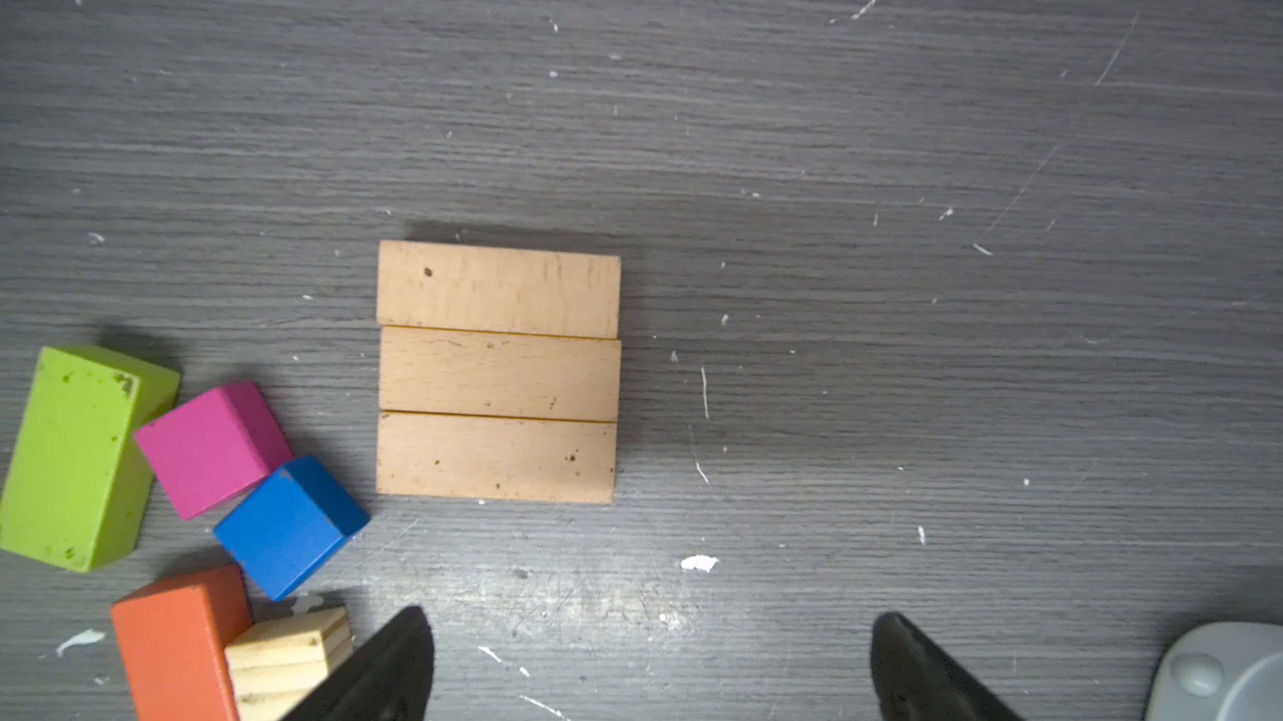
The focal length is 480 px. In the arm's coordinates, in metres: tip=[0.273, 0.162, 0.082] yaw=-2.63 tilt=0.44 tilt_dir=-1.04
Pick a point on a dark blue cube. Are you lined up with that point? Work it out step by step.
Dark blue cube: pixel (300, 517)
Spot straight below the gripper: (654, 510)
Gap right in the picture ≈ -0.111 m
Gap up in the picture ≈ 0.004 m
Picture right, in the arm's axes = (cos(yaw), sin(yaw)) = (cos(-2.63), sin(-2.63)) = (-0.872, -0.490)
Picture up, in the arm's axes = (-sin(yaw), cos(yaw)) = (0.490, -0.872)
Move = gap right · picture right + gap up · picture up = -0.111 · (-0.872, -0.490) + 0.004 · (0.490, -0.872) = (0.099, 0.051) m
Goal = tip + move = (0.273, 0.162) + (0.099, 0.051) = (0.372, 0.213) m
Length of the move = √(0.099² + 0.051²) = 0.111 m
Lined up (within 0.02 m)? 0.111 ≥ 0.02, so no
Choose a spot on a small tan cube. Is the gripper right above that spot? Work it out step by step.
Small tan cube: pixel (286, 653)
Spot straight below the gripper: (654, 510)
Gap right in the picture ≈ -0.119 m
Gap up in the picture ≈ -0.038 m
Picture right, in the arm's axes = (cos(yaw), sin(yaw)) = (cos(-2.63), sin(-2.63)) = (-0.872, -0.490)
Picture up, in the arm's axes = (-sin(yaw), cos(yaw)) = (0.490, -0.872)
Move = gap right · picture right + gap up · picture up = -0.119 · (-0.872, -0.490) + (-0.038) · (0.490, -0.872) = (0.085, 0.091) m
Goal = tip + move = (0.273, 0.162) + (0.085, 0.091) = (0.358, 0.253) m
Length of the move = √(0.085² + 0.091²) = 0.125 m
Lined up (within 0.02 m)? 0.125 ≥ 0.02, so no
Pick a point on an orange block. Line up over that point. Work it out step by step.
Orange block: pixel (182, 617)
Spot straight below the gripper: (654, 510)
Gap right in the picture ≈ -0.149 m
Gap up in the picture ≈ -0.026 m
Picture right, in the arm's axes = (cos(yaw), sin(yaw)) = (cos(-2.63), sin(-2.63)) = (-0.872, -0.490)
Picture up, in the arm's axes = (-sin(yaw), cos(yaw)) = (0.490, -0.872)
Move = gap right · picture right + gap up · picture up = -0.149 · (-0.872, -0.490) + (-0.026) · (0.490, -0.872) = (0.117, 0.096) m
Goal = tip + move = (0.273, 0.162) + (0.117, 0.096) = (0.390, 0.258) m
Length of the move = √(0.117² + 0.096²) = 0.151 m
Lined up before moving (within 0.02 m)? 0.151 ≥ 0.02, so no
